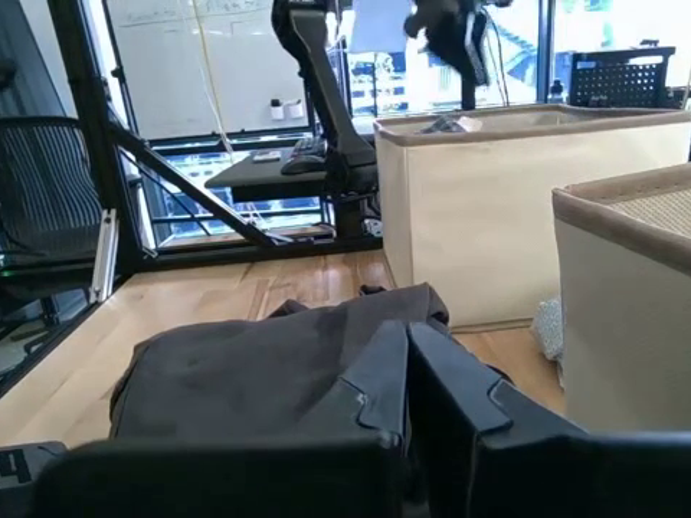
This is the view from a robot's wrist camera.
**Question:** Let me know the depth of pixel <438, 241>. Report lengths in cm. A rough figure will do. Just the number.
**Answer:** 47

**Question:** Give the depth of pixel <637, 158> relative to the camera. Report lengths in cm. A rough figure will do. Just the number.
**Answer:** 43

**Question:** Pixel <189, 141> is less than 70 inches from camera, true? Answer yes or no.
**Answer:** No

